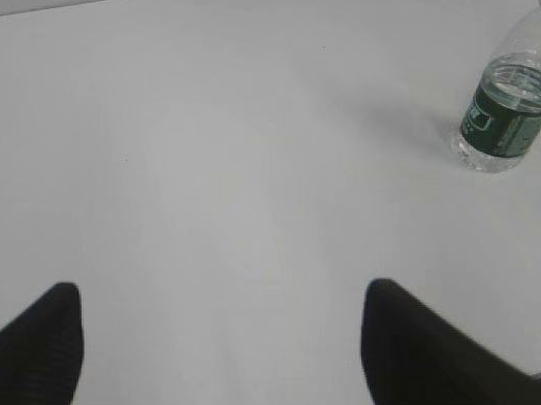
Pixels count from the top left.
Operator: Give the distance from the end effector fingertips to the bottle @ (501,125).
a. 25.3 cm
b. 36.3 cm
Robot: b. 36.3 cm
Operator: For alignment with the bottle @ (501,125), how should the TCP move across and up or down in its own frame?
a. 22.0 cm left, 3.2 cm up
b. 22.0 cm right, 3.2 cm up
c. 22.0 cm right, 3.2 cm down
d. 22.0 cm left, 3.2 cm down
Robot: c. 22.0 cm right, 3.2 cm down
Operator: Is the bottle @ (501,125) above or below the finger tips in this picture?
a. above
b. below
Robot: a. above
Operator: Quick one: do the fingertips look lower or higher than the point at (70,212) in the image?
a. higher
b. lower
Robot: b. lower
